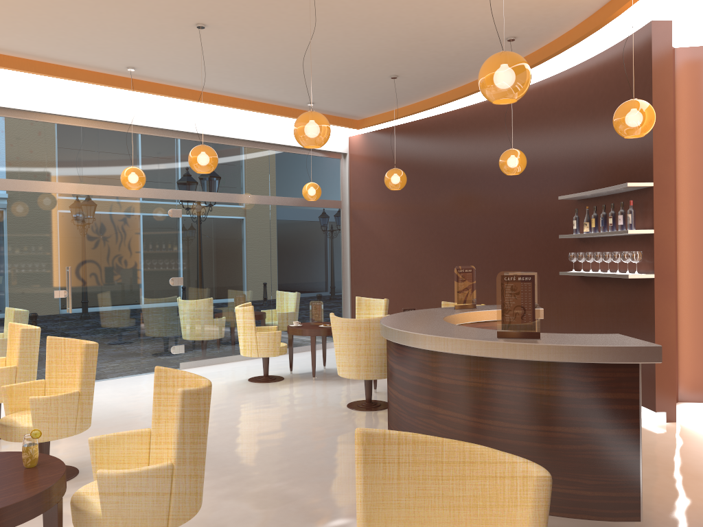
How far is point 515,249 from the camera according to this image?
26.7ft

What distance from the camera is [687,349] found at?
21.4ft

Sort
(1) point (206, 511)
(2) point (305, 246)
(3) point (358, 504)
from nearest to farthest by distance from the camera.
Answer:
1. (3) point (358, 504)
2. (1) point (206, 511)
3. (2) point (305, 246)

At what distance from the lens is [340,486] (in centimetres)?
430

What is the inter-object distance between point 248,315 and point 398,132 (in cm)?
422

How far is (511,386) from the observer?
12.0 ft

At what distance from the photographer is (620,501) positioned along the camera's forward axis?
136 inches

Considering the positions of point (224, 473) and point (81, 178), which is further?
point (81, 178)

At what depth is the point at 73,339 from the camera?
4924mm

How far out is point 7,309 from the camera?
7.46 m

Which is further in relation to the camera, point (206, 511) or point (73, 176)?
point (73, 176)

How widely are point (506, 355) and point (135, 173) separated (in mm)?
5465

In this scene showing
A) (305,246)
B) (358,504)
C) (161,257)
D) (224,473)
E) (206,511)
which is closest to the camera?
(358,504)

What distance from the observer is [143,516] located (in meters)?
2.77

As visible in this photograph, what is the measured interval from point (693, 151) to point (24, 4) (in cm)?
683

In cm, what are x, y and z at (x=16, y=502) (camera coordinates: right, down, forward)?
(-131, 94, 238)

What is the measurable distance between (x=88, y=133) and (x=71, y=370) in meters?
4.31

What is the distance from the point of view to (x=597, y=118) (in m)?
6.70

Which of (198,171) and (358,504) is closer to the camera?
(358,504)

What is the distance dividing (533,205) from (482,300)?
1.62m

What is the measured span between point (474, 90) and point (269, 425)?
5242 mm

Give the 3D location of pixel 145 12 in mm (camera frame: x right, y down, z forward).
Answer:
(-1978, -2412, 5836)

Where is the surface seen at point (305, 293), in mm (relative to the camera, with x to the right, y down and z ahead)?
(-798, 514, 10488)
